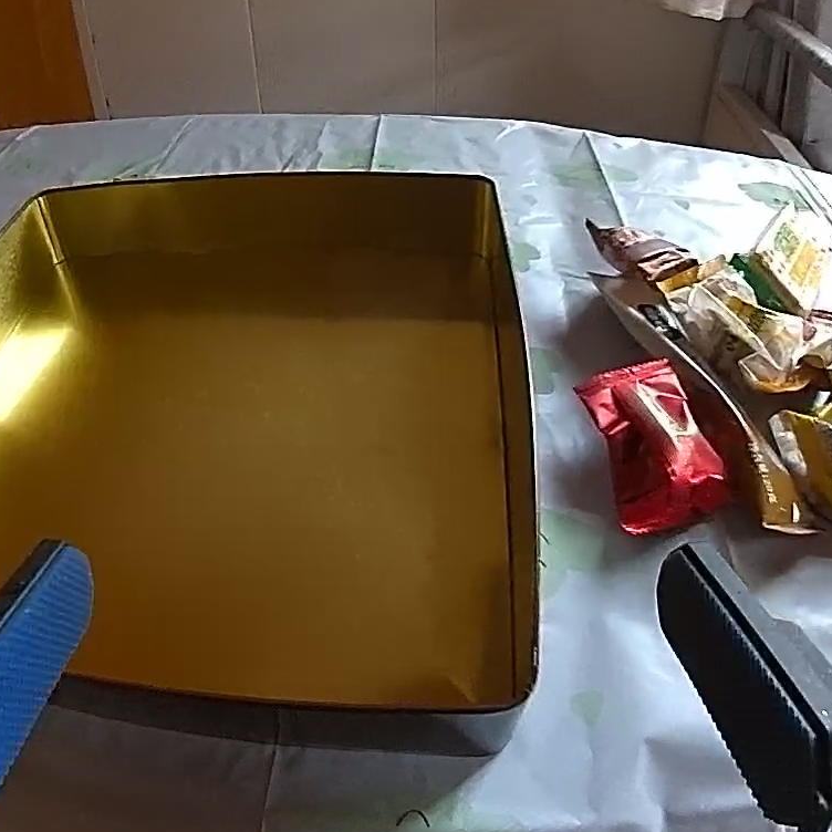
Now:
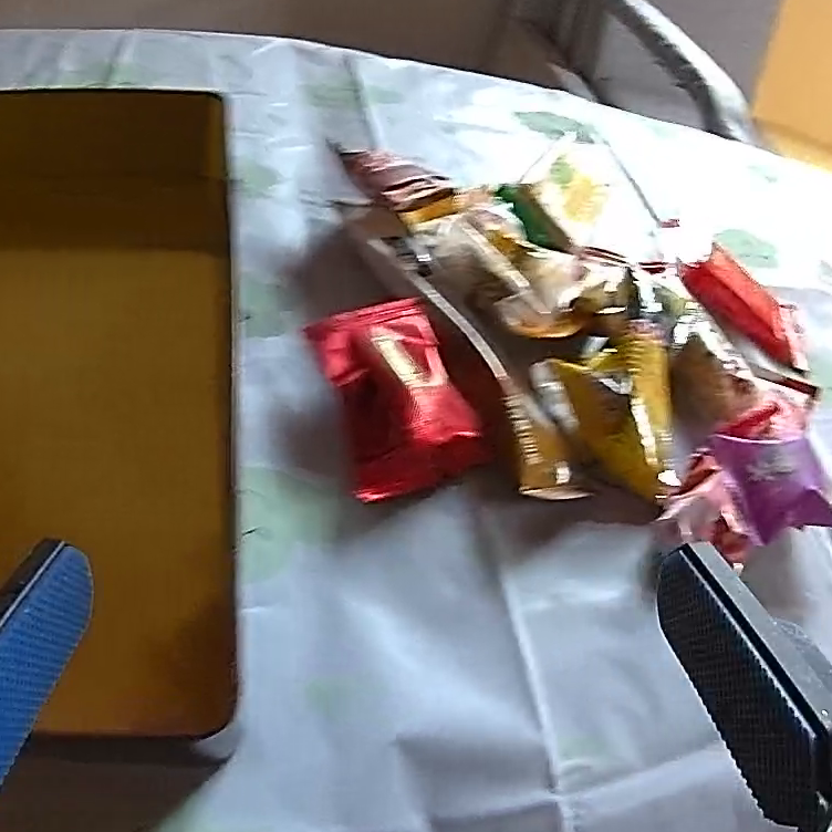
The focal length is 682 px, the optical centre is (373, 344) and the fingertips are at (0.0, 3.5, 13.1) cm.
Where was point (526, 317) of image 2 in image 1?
[764, 373]
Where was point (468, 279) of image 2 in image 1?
[712, 341]
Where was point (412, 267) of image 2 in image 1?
[663, 331]
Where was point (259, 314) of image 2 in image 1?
[533, 375]
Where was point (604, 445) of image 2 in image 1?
[830, 487]
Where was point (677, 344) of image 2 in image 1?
out of view
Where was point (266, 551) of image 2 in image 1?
[545, 577]
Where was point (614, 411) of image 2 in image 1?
out of view
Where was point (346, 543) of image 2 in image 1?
[611, 572]
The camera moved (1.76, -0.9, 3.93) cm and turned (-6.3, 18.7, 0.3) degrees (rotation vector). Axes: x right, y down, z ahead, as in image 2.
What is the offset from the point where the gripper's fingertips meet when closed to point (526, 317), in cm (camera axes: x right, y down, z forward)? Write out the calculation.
Match in image 1: (764, 373)
Lens distortion: too large to triangulate
Estimated depth: about 27.6 cm
Right of the camera = (x - centre x) * depth / focal length = (526 - 373) * 27.6 / 682 = 6.2 cm
Down from the camera = (y - centre y) * depth / focal length = (317 - 344) * 27.6 / 682 = -1.1 cm
From the fingertips = (right, down, depth) - fingertips = (6.2, -1.1, 27.6) - (0.0, 3.5, 13.1) = (6.2, -4.6, 14.5) cm
If I closed now, would that point be between the fingertips? no
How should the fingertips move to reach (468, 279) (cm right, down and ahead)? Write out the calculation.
Match in image 1: (712, 341)
Lens distortion: large, but it has little effect on this depth
With the camera's turn undone = (712, 341) rotated by (6.3, -18.7, -0.3) degrees = (466, 268)
Shift in y = 268 - 279 = -11 px
Pixels from centre = 268 - 344 = -76 px
Depth = (focal length * move down - pixels from centre * move ahead) / shift = (682 * (-0.9) - (-76) * 3.93) / (-11) = (-613.8 - (-298.68)) / (-11) = -315.12 / (-11) = 28.6 cm
Right of the camera = (x - centre x) * depth / focal length = (468 - 373) * 28.6 / 682 = 4.0 cm
Down from the camera = (y - centre y) * depth / focal length = (279 - 344) * 28.6 / 682 = -2.7 cm
From the fingertips = (right, down, depth) - fingertips = (4.0, -2.7, 28.6) - (0.0, 3.5, 13.1) = (4.0, -6.2, 15.5) cm
If I closed now, would that point be between the fingertips? no
